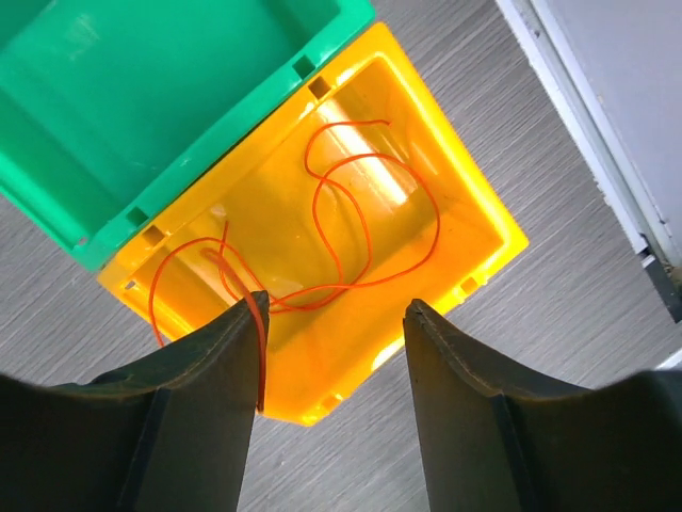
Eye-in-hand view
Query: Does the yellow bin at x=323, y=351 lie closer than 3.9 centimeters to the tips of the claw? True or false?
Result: False
